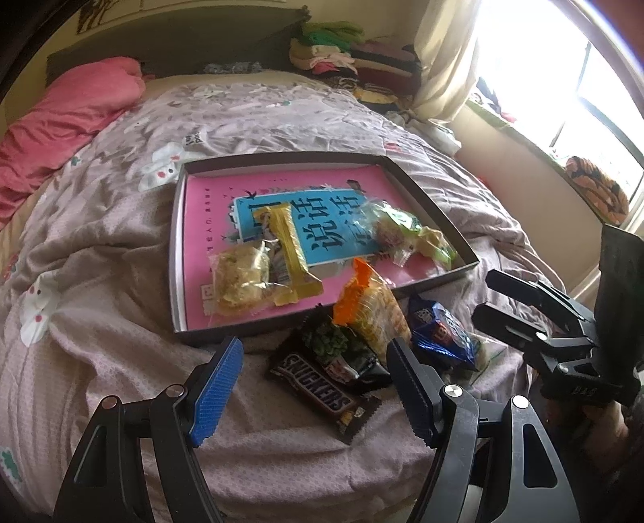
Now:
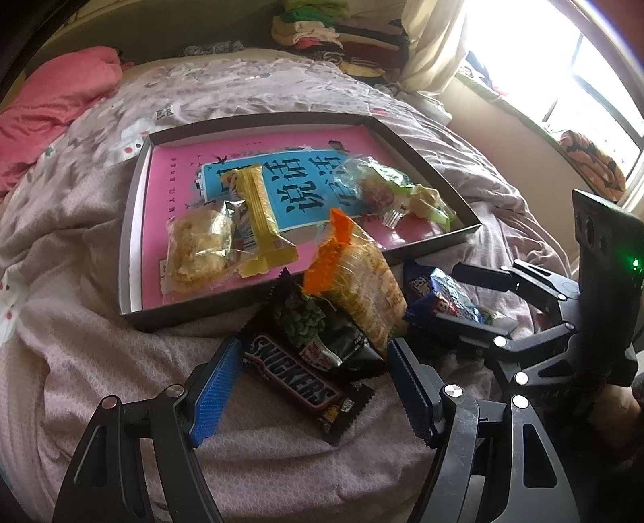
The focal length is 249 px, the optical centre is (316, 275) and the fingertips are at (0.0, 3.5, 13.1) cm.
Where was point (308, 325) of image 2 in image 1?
[334, 347]
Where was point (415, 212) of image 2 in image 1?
[421, 251]
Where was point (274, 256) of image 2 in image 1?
[303, 289]
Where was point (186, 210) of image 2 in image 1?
[224, 242]
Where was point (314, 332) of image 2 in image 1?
[338, 352]
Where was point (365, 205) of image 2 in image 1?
[378, 245]
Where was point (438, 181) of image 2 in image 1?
[444, 222]
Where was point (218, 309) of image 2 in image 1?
[258, 331]
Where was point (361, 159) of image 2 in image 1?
[377, 204]
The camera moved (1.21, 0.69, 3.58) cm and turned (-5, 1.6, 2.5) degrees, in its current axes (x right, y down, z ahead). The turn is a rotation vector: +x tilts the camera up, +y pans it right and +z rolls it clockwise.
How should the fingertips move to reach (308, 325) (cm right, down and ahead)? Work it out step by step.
Same point in image 1: (334, 347)
Lens distortion: small
With the camera's turn undone = (334, 347) rotated by (5, -1.6, -2.5) degrees = (329, 323)
Shift in x = 329 - 308 = 21 px
Pixels from centre = 329 - 316 = 13 px
Depth = (focal length * move right - pixels from centre * move ahead) / shift = (249 * 1.21 - 13 * 3.58) / 21 = (301.29 - 46.54) / 21 = 254.75 / 21 = 12.1 cm
Right of the camera = (x - centre x) * depth / focal length = (308 - 316) * 12.1 / 249 = -0.4 cm
Down from the camera = (y - centre y) * depth / focal length = (325 - 275) * 12.1 / 249 = 2.4 cm
Offset = (right, down, depth) - fingertips = (-0.4, 2.4, 12.1) - (0.0, 3.5, 13.1) = (-0.4, -1.1, -1.0) cm
Would closing now pinch that exact spot? maybe
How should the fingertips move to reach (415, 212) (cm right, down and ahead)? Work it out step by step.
Same point in image 1: (421, 251)
Lens distortion: too large to triangulate
Depth ~ 21.7 cm
Right of the camera ~ 9.3 cm
Down from the camera ~ -6.0 cm
Offset = (right, down, depth) - fingertips = (9.3, -6.0, 21.7) - (0.0, 3.5, 13.1) = (9.3, -9.5, 8.6) cm
Would closing now pinch that exact spot? no
